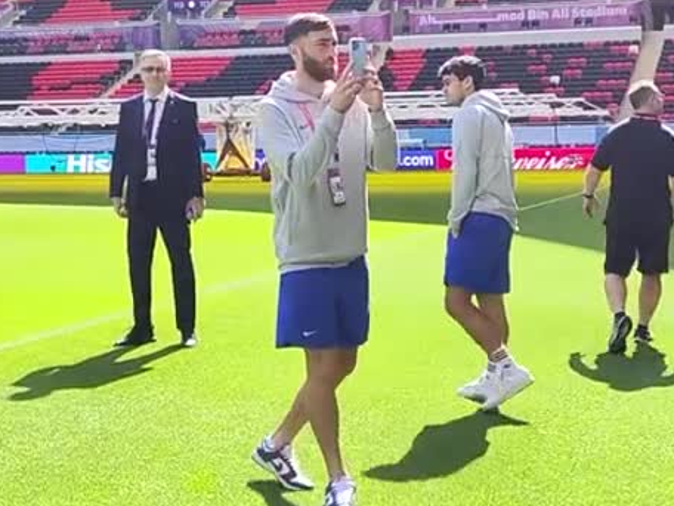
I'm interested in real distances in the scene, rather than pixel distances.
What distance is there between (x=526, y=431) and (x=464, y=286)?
86cm

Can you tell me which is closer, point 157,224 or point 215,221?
point 157,224

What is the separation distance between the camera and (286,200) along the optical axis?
179 inches

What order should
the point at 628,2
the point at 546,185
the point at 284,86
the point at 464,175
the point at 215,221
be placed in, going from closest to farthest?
the point at 284,86 → the point at 464,175 → the point at 215,221 → the point at 546,185 → the point at 628,2

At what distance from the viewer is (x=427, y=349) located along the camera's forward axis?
7933mm

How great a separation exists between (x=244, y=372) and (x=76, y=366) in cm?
106

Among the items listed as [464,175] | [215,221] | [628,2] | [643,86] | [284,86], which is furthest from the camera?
[628,2]

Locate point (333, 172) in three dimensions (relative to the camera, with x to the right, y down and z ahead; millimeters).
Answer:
(-13, -291, 4443)

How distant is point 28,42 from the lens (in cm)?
5333

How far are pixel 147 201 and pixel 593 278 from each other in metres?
4.87

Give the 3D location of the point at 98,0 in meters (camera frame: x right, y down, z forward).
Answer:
(-10.90, -11.51, 56.42)

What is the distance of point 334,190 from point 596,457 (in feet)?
6.02

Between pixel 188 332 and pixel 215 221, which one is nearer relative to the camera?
pixel 188 332

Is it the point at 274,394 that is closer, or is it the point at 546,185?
the point at 274,394

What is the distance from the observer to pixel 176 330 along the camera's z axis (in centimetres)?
870

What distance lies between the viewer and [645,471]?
16.9 ft

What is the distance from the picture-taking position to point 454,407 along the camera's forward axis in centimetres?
638

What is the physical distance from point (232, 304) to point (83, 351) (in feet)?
6.99

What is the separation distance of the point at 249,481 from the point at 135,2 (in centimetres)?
5195

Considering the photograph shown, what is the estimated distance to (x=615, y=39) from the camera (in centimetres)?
4533

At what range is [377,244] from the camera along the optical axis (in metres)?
14.6

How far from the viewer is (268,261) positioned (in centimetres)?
1322

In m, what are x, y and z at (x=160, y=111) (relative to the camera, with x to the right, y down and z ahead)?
(-1.15, -0.92, 8.04)
